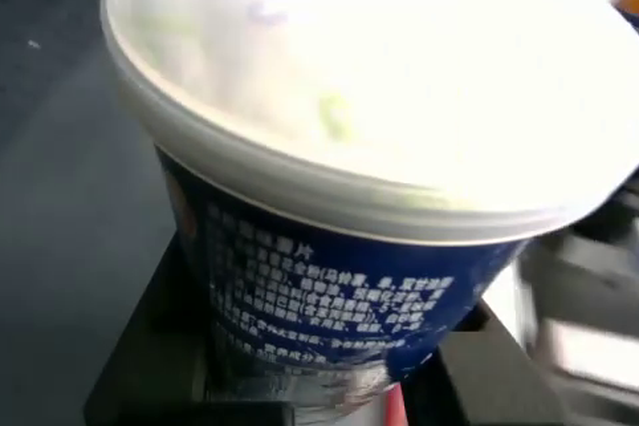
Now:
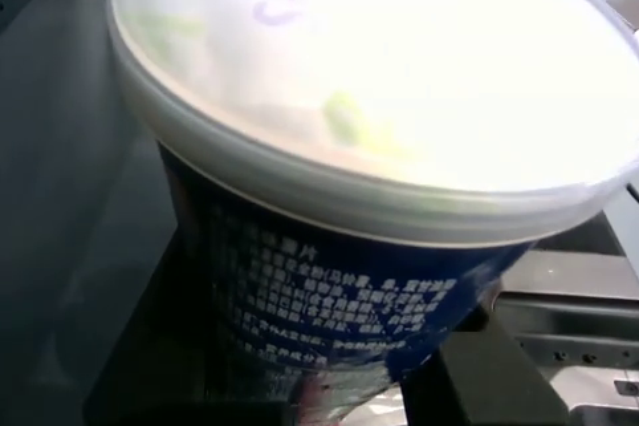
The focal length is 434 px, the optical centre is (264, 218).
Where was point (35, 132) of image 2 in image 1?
[126, 144]
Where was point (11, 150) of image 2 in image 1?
[102, 161]
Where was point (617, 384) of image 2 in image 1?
out of view
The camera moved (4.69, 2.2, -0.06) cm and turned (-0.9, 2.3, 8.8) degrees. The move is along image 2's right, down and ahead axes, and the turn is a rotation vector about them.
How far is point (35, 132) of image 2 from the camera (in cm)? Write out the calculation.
Match in image 1: (126, 144)
Lens distortion: small
Without the rotation = (126, 144) rotated by (0.9, -2.3, -8.8) degrees = (96, 160)
Shift in x = 96 - 35 = 61 px
Pixels from centre = 96 - 264 = -168 px
Depth = (focal length · move right - pixels from centre · move ahead) / shift = (434 · 4.69 - (-168) · (-0.06)) / 61 = (2035.46 - 10.08) / 61 = 2025.38 / 61 = 33.2 cm
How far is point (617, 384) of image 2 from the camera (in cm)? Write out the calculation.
Match in image 1: out of view, so can't triangulate
Depth ≈ 37.1 cm
